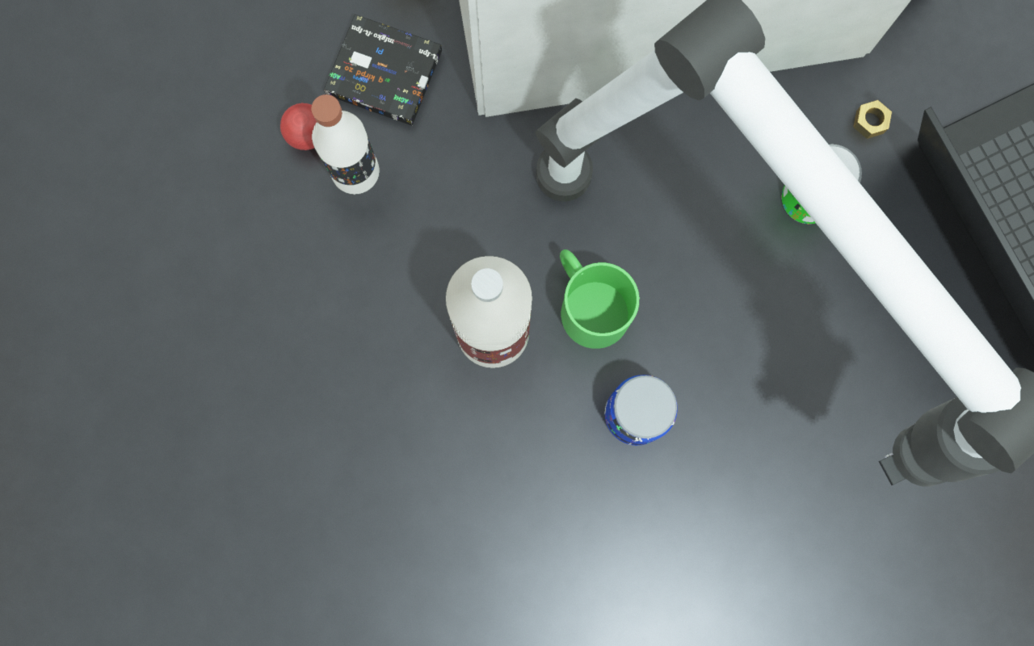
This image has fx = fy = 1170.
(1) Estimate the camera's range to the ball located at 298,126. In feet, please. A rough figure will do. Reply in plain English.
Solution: Roughly 5 ft.
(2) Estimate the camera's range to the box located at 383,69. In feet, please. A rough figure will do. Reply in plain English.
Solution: Roughly 5 ft.
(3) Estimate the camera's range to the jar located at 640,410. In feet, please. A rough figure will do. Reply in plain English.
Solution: Roughly 4 ft.
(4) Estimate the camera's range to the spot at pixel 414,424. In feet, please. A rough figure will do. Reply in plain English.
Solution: Roughly 5 ft.
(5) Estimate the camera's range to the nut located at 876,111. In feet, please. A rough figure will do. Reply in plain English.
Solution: Roughly 5 ft.
